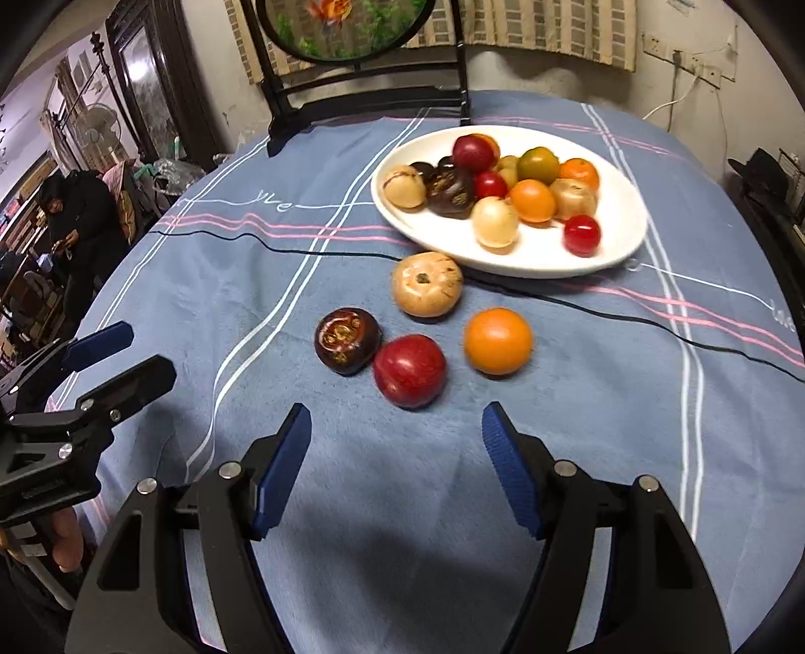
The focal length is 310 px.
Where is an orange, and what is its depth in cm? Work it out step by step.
Position in the image: (498, 341)
Edges: (498, 307), (498, 375)
Apparent size = 375 - 307 = 68 px
True size ≈ 3.7 cm
Depth = focal length × true size / apparent size = 310 × 3.7 / 68 = 16.9 cm
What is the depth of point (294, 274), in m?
0.26
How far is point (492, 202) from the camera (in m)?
0.20
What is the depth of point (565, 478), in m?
0.07
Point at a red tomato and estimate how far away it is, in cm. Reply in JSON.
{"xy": [582, 232], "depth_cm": 19.1}
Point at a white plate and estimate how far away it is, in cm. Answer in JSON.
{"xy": [538, 253], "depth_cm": 21.6}
